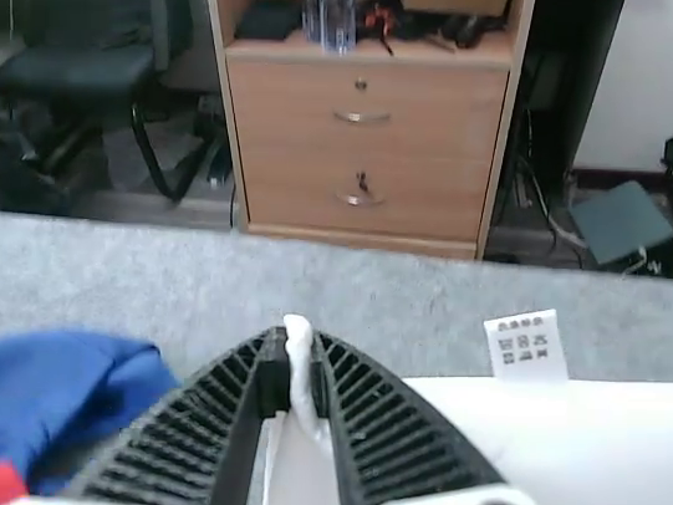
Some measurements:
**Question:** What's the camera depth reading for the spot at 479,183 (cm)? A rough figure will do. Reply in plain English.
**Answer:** The estimated depth of the spot at 479,183 from the camera is 116 centimetres.

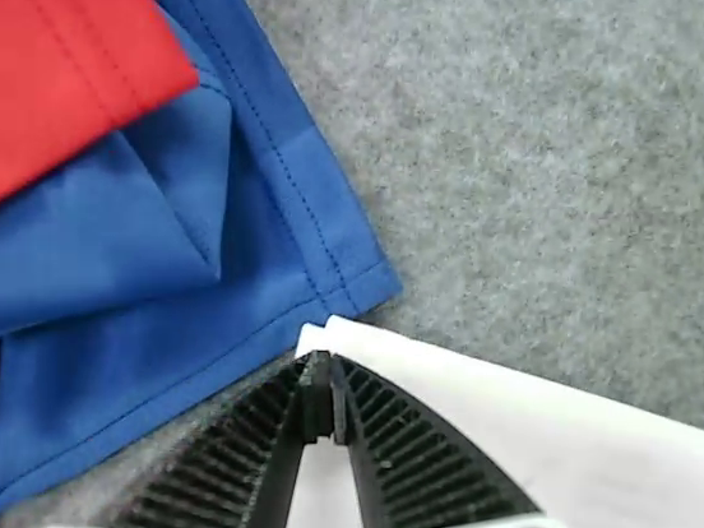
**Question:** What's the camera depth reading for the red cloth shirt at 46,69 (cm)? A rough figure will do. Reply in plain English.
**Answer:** The estimated depth of the red cloth shirt at 46,69 from the camera is 10 centimetres.

